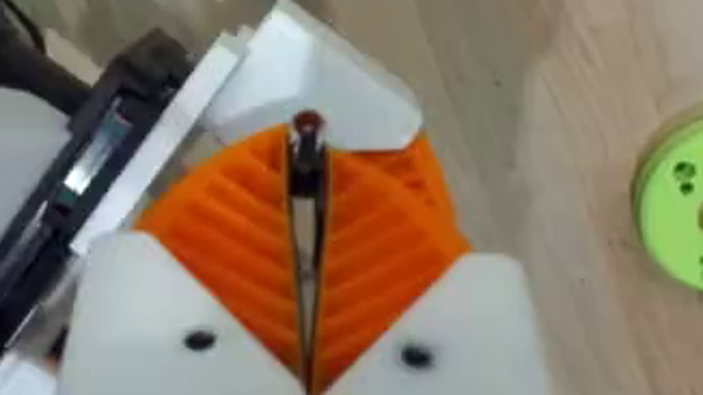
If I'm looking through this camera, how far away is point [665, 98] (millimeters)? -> 386
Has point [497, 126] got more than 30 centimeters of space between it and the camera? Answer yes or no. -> yes
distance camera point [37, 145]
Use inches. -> 7.5
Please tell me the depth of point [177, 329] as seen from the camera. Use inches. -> 5.5
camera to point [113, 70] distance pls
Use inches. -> 7.7
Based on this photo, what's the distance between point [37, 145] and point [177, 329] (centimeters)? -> 7.8
